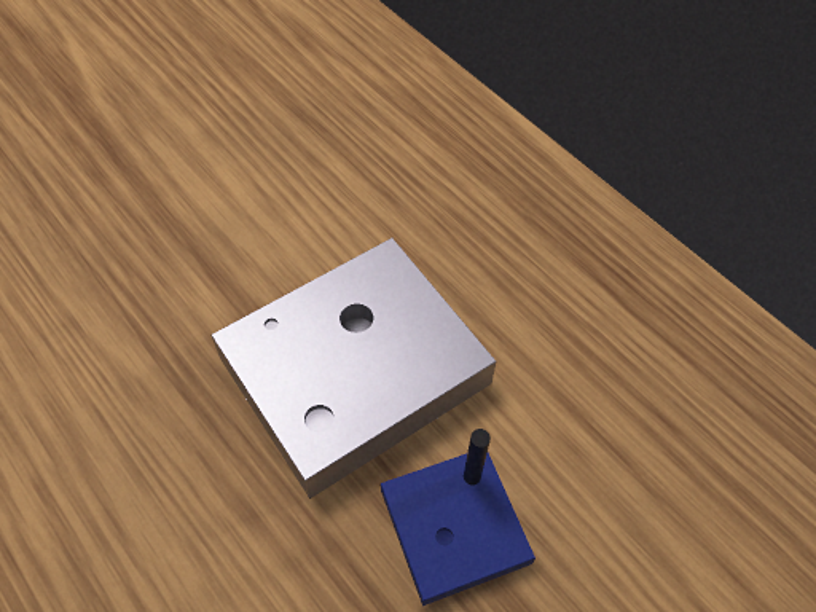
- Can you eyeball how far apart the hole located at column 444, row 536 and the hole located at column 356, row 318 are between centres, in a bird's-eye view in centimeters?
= 14.1
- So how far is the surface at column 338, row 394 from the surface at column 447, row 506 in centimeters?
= 8.9
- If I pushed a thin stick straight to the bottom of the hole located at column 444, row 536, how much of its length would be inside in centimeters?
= 0.4
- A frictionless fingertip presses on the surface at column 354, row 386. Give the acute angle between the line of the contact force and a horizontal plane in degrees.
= 90
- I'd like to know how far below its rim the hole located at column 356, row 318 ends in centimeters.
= 1.7
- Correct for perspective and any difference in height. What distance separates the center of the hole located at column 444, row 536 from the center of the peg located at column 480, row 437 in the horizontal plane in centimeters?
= 3.9
